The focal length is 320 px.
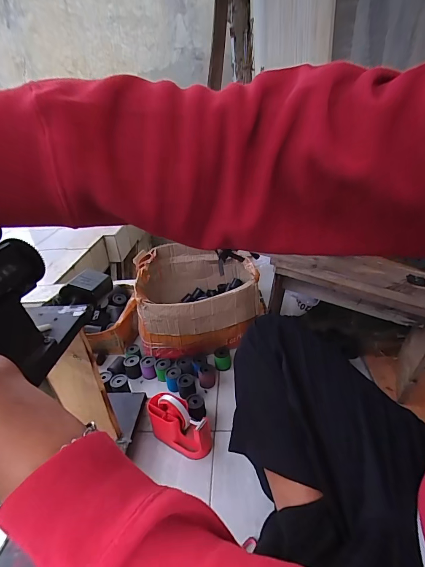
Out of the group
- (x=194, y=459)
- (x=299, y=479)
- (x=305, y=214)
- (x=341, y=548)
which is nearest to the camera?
(x=305, y=214)

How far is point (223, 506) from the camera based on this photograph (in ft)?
1.926

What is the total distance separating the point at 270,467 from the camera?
51.6 cm

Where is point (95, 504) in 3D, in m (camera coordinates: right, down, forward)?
(-0.071, 0.134, 0.194)

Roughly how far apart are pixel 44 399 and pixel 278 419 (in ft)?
1.301

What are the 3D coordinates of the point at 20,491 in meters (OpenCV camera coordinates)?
(-0.114, 0.124, 0.191)

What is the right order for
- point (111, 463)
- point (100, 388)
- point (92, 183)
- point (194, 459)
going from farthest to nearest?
point (194, 459), point (100, 388), point (111, 463), point (92, 183)

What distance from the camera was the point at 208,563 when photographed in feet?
0.612

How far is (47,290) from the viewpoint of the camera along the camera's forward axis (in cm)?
127.8

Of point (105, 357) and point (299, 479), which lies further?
point (105, 357)

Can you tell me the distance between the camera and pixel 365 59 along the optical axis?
0.691 m

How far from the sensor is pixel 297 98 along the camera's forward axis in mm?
215

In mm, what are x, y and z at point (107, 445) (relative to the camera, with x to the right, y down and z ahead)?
(-76, 117, 231)

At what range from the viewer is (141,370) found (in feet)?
2.930

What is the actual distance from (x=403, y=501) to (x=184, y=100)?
52.7cm

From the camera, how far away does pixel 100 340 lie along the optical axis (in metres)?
0.965

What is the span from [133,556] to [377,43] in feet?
3.007

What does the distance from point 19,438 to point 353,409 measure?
0.478m

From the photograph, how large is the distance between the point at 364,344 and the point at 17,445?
0.919m

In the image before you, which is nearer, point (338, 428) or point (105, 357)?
point (338, 428)

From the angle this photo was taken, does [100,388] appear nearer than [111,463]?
No

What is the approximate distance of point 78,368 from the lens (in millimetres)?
574

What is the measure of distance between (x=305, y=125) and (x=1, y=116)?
0.180 m
